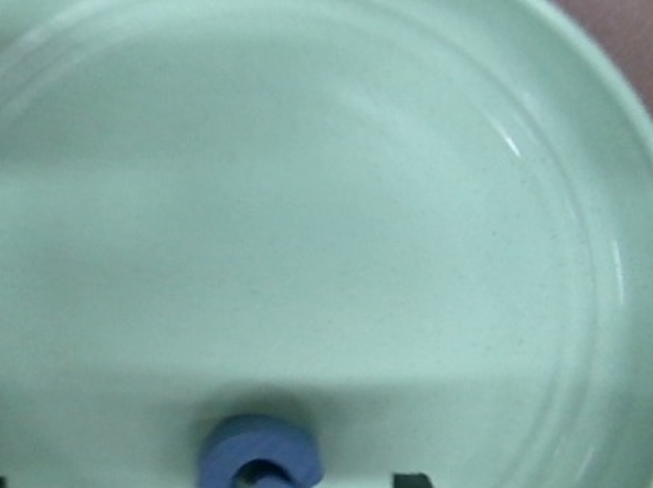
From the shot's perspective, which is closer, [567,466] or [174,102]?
[174,102]

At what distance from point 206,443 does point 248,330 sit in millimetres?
32

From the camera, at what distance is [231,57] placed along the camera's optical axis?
0.160 m

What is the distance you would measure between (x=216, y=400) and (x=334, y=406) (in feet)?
0.099

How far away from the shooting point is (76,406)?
180 millimetres

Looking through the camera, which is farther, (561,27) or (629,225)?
(629,225)

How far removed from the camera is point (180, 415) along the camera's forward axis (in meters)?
0.184

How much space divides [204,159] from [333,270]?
0.040 meters

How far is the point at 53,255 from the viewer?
170 mm

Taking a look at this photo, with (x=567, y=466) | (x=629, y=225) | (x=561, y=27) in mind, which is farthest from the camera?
(x=567, y=466)

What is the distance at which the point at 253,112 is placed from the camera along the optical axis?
6.47 inches

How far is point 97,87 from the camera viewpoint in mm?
159

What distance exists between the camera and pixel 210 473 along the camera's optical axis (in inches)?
7.19

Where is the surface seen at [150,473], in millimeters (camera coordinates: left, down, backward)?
(46, 60, -187)

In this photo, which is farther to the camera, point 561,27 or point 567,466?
point 567,466

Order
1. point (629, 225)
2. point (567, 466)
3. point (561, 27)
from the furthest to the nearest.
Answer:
1. point (567, 466)
2. point (629, 225)
3. point (561, 27)

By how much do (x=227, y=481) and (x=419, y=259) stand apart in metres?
0.073

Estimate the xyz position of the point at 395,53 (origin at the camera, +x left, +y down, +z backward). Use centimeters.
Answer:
(-1.5, -4.2, -16.1)

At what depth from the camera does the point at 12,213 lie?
0.165 m

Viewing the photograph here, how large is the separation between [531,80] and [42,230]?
0.377 feet

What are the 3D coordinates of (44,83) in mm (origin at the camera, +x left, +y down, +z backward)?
(63, -36, -156)

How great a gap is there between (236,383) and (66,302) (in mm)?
47

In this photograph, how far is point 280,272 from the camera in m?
0.176
